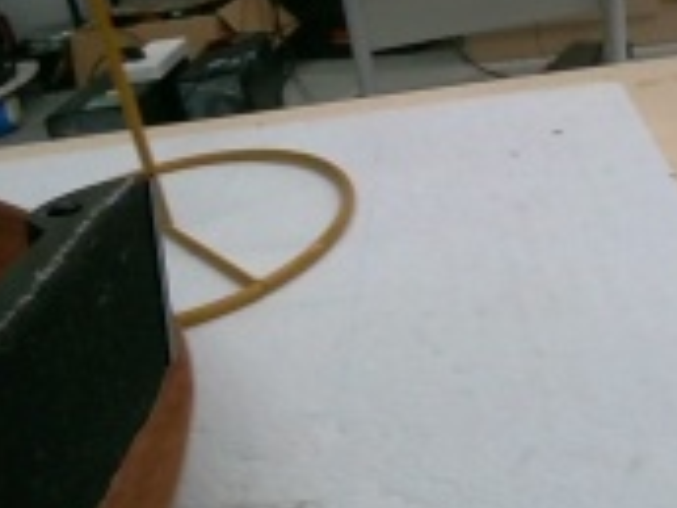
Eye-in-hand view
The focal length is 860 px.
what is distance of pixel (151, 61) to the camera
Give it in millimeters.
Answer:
Pixel (151, 61) sits about 1845 mm away.
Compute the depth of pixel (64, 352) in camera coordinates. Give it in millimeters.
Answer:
The camera is 86 mm from pixel (64, 352).
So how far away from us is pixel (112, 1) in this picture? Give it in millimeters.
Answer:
That's 3376 mm.
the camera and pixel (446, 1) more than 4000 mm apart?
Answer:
No.
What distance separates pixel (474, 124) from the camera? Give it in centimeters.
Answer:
It's roughly 42 cm from the lens.
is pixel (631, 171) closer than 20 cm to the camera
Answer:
No.
